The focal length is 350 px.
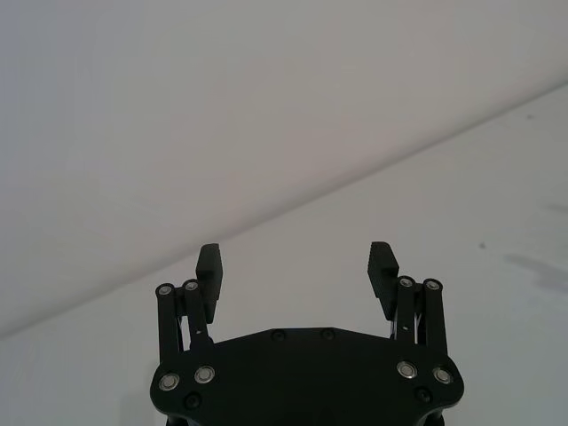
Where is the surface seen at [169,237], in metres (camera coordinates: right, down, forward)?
(-0.119, 0.024, 0.363)

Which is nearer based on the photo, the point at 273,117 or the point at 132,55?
the point at 132,55

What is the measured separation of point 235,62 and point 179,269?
0.664ft

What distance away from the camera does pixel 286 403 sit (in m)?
0.091

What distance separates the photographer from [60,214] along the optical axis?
0.992ft

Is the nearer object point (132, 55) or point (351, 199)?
point (132, 55)

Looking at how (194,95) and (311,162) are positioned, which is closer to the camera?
(194,95)

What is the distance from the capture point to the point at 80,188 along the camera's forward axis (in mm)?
300

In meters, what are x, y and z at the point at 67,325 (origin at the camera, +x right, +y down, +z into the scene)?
(-0.190, 0.098, 0.305)

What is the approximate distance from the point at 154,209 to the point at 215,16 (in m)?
0.182

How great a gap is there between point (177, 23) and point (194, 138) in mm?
96

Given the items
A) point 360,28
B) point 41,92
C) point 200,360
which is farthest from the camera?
point 360,28

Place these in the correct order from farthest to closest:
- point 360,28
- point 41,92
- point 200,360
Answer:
point 360,28 → point 41,92 → point 200,360

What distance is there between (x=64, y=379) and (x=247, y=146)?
0.252m

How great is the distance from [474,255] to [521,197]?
0.092 m

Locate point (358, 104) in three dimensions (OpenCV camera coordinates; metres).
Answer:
(0.084, -0.124, 0.393)

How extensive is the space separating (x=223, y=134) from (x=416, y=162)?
0.772 ft

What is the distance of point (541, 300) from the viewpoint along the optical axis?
25.4cm

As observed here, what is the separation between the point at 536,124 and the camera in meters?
0.438

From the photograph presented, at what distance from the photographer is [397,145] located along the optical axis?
17.77 inches

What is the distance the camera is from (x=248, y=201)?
387mm

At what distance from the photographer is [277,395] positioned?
0.307 ft

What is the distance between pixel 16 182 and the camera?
274 mm
